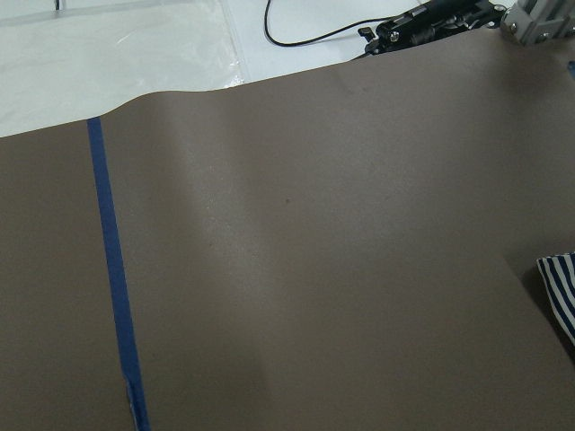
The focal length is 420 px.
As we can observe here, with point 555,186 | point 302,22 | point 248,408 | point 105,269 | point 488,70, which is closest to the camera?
point 248,408

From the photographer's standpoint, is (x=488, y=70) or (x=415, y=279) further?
(x=488, y=70)

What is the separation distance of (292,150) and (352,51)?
10.71 inches

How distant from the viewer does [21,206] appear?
0.948ft

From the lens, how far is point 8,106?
0.458 m

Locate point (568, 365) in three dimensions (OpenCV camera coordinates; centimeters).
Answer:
(16.7, 8.8, 24.8)

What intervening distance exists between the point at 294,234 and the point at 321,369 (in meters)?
0.088

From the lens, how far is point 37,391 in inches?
9.24

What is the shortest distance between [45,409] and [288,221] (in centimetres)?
18.0

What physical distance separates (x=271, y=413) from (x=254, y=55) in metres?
0.418

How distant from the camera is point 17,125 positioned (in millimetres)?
447

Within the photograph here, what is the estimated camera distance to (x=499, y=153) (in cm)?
32.0

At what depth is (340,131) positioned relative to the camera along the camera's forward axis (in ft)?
1.069

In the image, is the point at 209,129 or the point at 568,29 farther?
the point at 568,29

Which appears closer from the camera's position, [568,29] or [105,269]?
[105,269]

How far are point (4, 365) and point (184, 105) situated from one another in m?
0.214

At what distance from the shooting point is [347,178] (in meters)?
0.306

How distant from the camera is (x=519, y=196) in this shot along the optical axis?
302mm

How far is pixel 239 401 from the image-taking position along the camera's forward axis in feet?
0.770

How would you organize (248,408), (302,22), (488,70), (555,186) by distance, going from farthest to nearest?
(302,22)
(488,70)
(555,186)
(248,408)

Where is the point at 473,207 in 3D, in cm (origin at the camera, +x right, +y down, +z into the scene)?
(13.1, -0.7, 29.6)

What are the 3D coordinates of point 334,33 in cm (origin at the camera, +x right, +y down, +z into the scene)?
(6.0, -23.7, 53.8)
